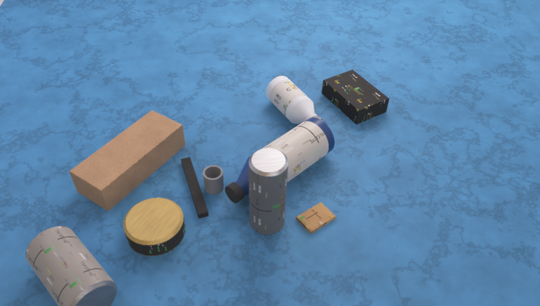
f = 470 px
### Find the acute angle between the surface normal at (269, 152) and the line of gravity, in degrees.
0 deg

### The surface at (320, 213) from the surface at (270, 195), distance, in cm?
12 cm

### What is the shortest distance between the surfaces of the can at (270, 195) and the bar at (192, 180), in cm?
6 cm

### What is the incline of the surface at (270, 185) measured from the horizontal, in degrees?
90 deg

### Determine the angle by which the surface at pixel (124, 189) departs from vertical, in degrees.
0 deg

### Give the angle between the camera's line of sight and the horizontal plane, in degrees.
44 deg

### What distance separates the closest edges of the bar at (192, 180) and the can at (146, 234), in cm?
2 cm

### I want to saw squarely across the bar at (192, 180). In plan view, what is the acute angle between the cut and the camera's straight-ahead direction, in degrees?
70 deg

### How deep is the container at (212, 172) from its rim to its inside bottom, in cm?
3 cm

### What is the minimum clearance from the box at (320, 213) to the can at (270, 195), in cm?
2 cm

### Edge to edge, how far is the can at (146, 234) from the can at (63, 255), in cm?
5 cm

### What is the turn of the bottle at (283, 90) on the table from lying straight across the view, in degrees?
59 deg

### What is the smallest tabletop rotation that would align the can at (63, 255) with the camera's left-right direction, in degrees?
46 deg

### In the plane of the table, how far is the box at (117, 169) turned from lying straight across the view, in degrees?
57 deg

